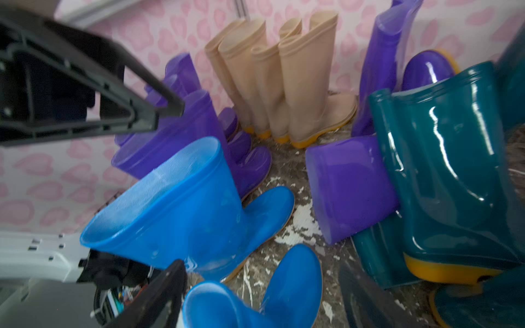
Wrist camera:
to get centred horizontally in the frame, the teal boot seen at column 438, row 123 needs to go left.
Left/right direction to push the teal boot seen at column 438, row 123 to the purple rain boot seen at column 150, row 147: left.
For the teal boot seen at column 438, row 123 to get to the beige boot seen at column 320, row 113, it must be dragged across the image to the left.
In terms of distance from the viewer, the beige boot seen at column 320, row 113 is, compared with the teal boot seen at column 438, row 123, farther.
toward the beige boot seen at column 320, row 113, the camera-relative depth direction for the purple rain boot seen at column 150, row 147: farther
